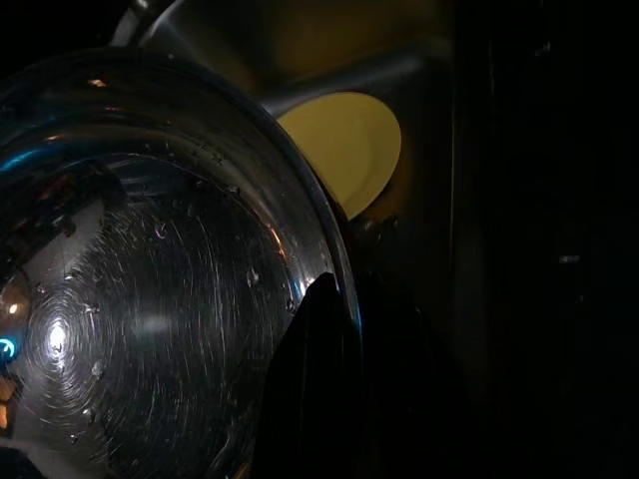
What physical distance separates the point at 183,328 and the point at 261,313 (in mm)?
29

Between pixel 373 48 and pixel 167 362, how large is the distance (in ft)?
1.415

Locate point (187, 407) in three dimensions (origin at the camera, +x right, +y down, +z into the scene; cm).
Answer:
(-4.2, 5.4, 12.7)

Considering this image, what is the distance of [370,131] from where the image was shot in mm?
445

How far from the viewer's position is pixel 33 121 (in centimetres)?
14.4

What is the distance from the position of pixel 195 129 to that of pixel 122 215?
0.150 ft

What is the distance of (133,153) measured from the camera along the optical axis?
0.146 metres

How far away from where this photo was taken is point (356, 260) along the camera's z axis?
92mm

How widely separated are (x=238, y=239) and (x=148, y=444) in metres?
0.071

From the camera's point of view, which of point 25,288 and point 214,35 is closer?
point 25,288

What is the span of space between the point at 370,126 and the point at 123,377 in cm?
37.3

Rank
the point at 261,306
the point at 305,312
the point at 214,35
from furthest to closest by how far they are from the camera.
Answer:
the point at 214,35
the point at 261,306
the point at 305,312

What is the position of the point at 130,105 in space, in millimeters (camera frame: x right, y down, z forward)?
(-63, -43, 136)

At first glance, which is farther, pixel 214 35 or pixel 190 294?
pixel 214 35

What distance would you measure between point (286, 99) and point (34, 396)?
0.455 metres

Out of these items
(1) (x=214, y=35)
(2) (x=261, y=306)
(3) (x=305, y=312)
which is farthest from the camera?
(1) (x=214, y=35)

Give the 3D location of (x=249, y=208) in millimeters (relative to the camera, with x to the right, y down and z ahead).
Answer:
(-23, -8, 132)

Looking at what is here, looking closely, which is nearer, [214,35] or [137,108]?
[137,108]

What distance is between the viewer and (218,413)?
0.404 feet

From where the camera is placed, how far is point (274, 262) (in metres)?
0.127

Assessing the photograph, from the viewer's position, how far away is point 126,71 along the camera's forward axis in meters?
0.126

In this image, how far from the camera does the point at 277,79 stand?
0.519 metres

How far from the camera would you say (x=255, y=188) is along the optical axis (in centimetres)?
12.8
